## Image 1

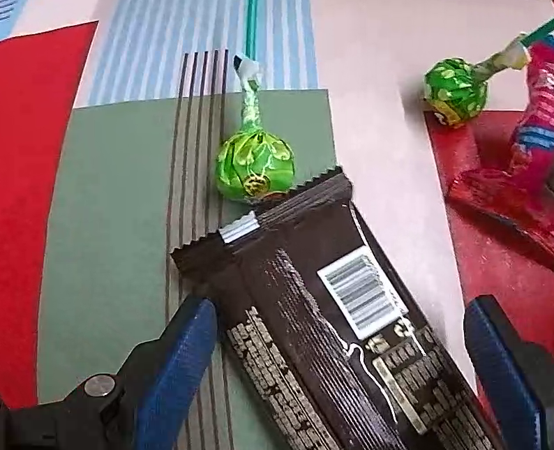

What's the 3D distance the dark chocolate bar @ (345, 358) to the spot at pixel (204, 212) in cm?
6.9 cm.
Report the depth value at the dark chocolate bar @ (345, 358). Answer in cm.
11.3 cm.
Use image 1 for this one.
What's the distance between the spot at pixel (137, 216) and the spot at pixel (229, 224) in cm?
3.8 cm.
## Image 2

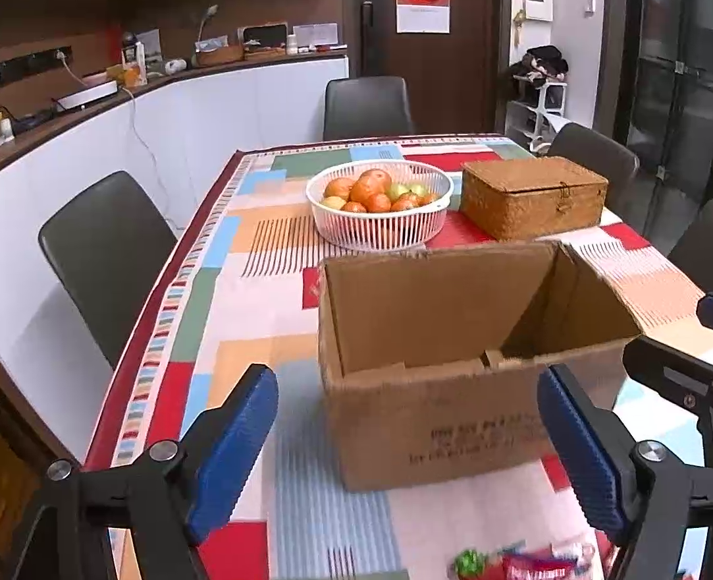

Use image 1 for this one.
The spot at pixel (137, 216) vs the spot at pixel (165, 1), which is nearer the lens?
The spot at pixel (137, 216).
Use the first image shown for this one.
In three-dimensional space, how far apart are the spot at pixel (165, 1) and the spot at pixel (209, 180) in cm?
10.6 cm.
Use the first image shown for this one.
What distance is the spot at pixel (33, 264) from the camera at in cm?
14.2 cm.
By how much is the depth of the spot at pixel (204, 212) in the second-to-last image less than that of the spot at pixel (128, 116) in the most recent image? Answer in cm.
113.0 cm.
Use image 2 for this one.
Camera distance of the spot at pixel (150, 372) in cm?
44.8 cm.
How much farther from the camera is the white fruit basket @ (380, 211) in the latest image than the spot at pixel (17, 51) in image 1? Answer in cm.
43.4 cm.
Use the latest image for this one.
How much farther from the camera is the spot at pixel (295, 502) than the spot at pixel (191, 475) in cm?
24.3 cm.
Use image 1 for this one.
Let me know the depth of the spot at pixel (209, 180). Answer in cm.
15.1 cm.
